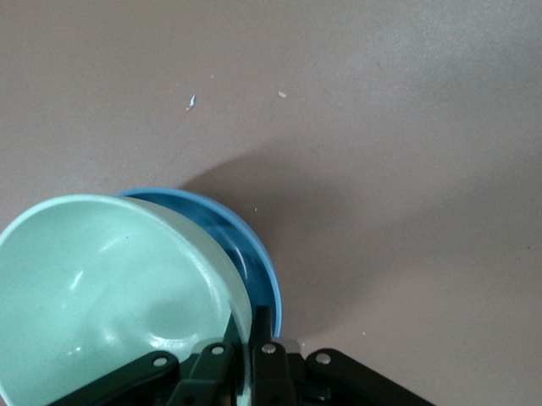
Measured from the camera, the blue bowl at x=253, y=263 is 20 centimetres away.
